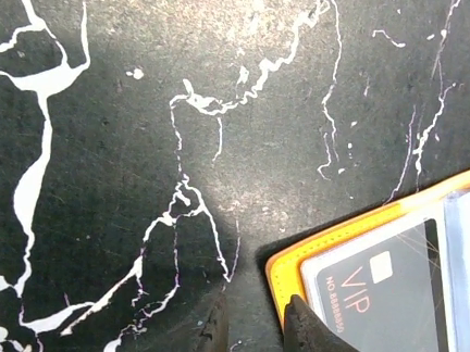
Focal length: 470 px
Input: Is the black credit card less than 0.09 m from where the fingers end? Reply YES or NO.
Output: YES
